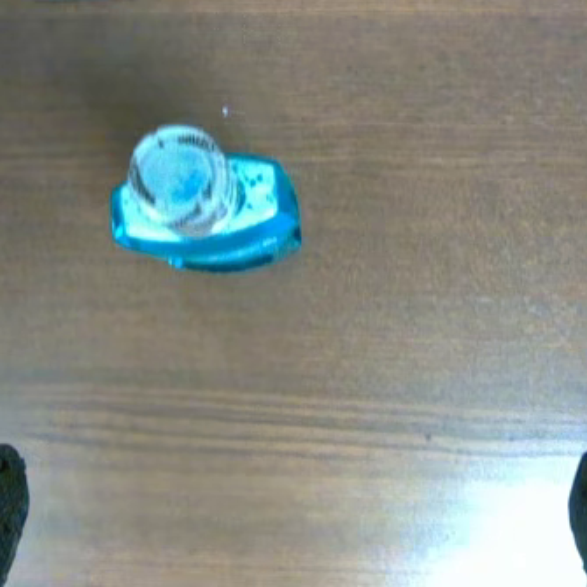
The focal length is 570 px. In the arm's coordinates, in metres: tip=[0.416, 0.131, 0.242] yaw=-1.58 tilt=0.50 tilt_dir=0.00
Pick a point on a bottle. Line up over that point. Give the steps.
Bottle: pixel (205, 216)
Where the gripper would land: (301, 359)
Offset right in the image ≈ -0.034 m
Offset up in the image ≈ 0.063 m
Image right, in the arm's axes = (cos(yaw), sin(yaw)) = (cos(-1.58), sin(-1.58)) = (-0.009, -1.000)
Image up, in the arm's axes = (-sin(yaw), cos(yaw)) = (1.000, -0.009)
Move = offset right * image right + offset up * image up = -0.034 * (-0.009, -1.000) + 0.063 * (1.000, -0.009) = (0.063, 0.033) m
Target = tip + move = (0.416, 0.131) + (0.063, 0.033) = (0.479, 0.164) m
Length of the move = sqrt(0.063^2 + 0.033^2) = 0.071 m
Already lined up (within 0.02 m)? 0.071 >= 0.02, so no
